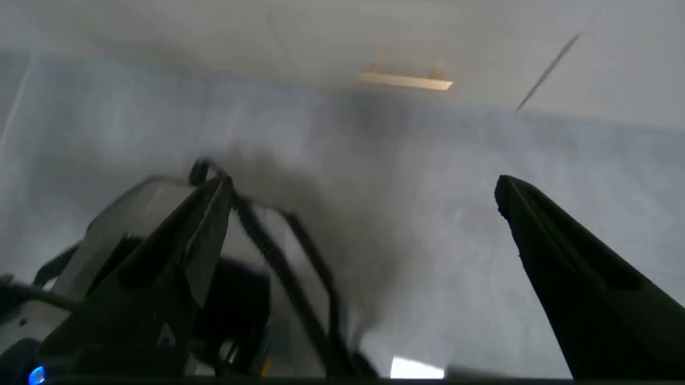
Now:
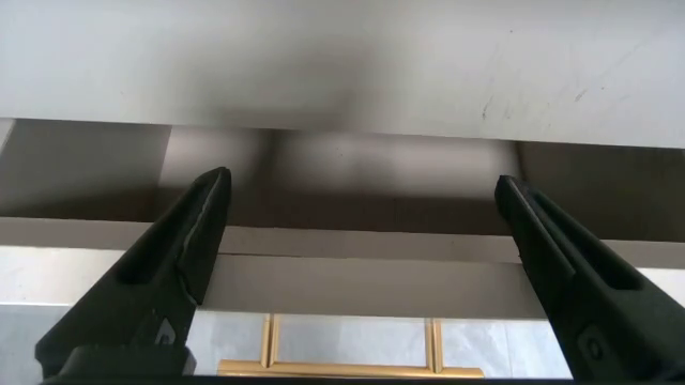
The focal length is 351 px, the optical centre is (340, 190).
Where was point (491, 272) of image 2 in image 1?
out of view
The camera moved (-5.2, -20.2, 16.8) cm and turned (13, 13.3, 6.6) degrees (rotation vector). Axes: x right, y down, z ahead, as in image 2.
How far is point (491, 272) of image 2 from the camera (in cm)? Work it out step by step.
In image 1: out of view, so can't triangulate
Depth ≈ 12.1 cm
